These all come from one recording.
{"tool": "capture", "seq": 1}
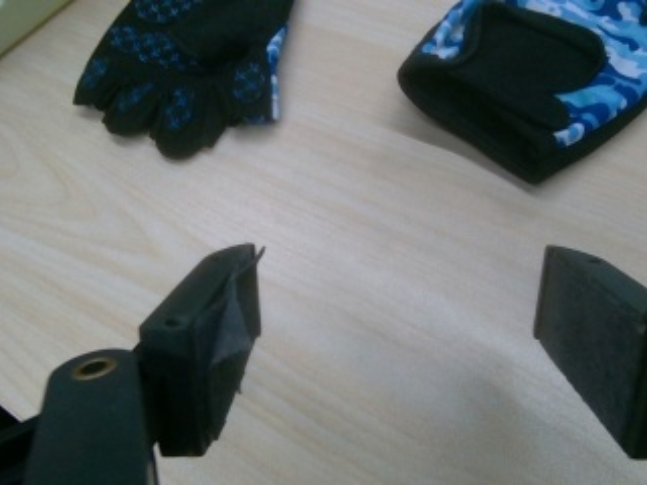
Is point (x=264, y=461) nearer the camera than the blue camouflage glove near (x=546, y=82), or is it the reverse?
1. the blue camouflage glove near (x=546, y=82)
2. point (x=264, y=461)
2. point (x=264, y=461)
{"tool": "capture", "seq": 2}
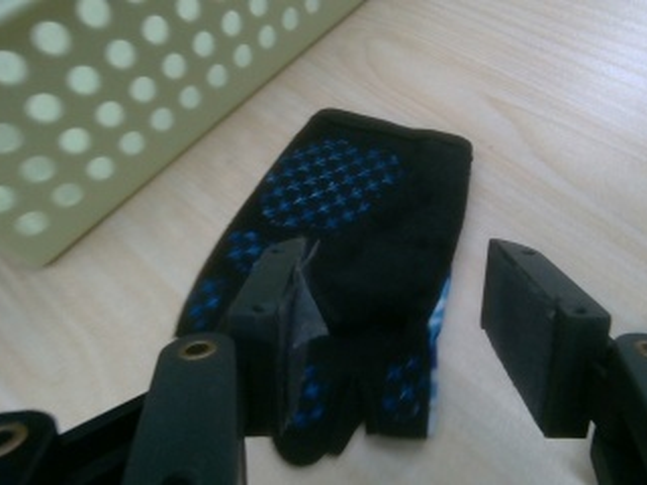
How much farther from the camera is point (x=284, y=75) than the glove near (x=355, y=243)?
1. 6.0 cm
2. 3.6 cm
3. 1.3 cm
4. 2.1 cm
1. 6.0 cm
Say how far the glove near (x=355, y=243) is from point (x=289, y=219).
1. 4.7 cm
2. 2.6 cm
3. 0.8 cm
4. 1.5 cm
2. 2.6 cm
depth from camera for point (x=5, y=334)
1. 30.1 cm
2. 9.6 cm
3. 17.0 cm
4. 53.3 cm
3. 17.0 cm
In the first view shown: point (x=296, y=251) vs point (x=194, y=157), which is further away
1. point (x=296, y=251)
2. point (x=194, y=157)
2. point (x=194, y=157)
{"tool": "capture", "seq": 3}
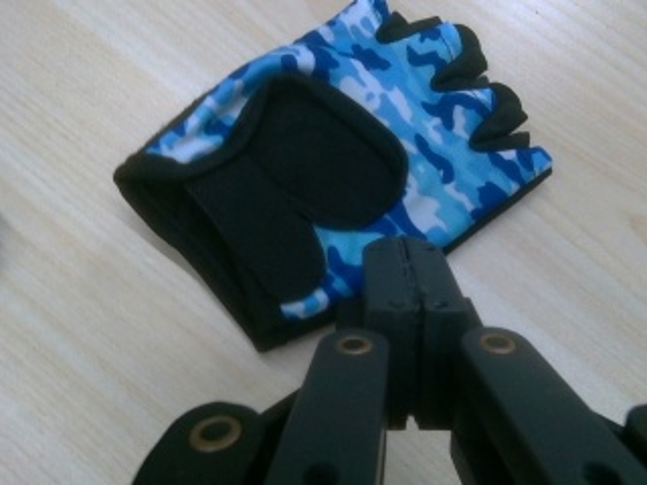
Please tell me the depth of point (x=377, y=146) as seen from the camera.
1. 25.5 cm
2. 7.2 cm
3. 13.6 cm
3. 13.6 cm
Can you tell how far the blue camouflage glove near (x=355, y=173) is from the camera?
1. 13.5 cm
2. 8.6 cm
1. 13.5 cm
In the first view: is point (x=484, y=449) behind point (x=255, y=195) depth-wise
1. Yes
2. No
2. No
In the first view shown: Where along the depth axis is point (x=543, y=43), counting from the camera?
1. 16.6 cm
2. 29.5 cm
1. 16.6 cm
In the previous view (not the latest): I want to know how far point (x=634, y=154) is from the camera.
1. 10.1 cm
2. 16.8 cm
2. 16.8 cm
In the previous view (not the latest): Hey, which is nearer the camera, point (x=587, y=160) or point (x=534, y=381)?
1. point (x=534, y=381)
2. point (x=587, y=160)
1. point (x=534, y=381)
